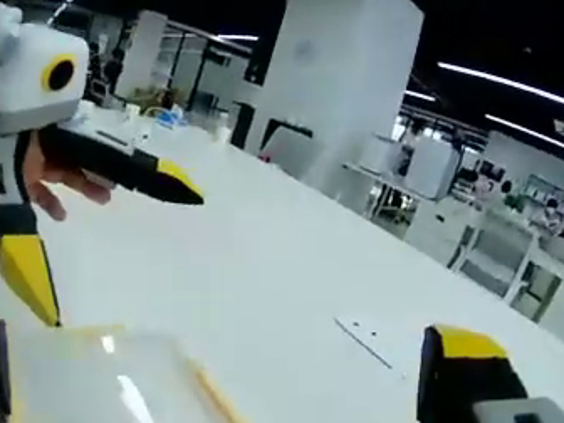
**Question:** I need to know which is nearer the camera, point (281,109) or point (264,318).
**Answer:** point (264,318)

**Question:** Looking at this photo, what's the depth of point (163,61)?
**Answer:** around 20.7 feet

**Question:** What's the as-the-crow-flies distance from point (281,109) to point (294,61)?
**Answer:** around 1.7 feet

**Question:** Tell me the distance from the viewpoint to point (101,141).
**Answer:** around 0.8 feet

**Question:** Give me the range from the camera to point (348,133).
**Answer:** around 10.2 feet

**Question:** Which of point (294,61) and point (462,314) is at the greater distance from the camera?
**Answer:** point (294,61)

